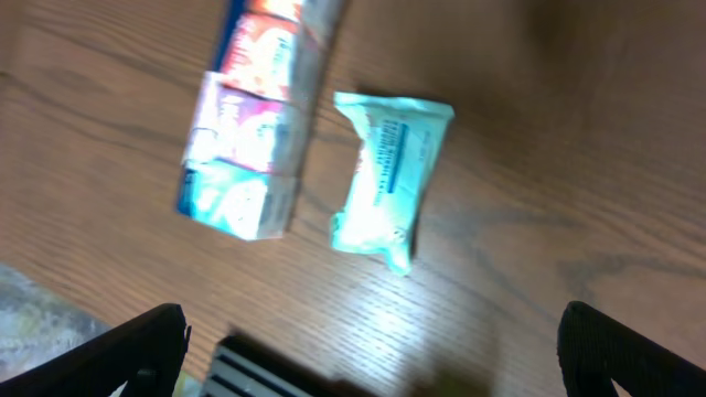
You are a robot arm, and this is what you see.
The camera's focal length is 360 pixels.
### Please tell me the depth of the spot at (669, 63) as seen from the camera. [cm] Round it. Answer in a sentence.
In this image, the depth of the spot at (669, 63) is roughly 24 centimetres.

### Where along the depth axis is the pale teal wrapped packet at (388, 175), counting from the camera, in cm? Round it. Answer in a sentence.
Measured from the camera, the pale teal wrapped packet at (388, 175) is 25 centimetres away.

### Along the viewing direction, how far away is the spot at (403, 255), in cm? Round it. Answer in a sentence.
The spot at (403, 255) has a depth from the camera of 26 centimetres.

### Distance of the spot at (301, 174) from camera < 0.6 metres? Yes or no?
Yes.

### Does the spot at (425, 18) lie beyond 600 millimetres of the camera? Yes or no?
No.

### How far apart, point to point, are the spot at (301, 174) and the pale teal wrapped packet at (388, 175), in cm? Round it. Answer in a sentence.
The estimated distance from the pale teal wrapped packet at (388, 175) to the spot at (301, 174) is 9 centimetres.

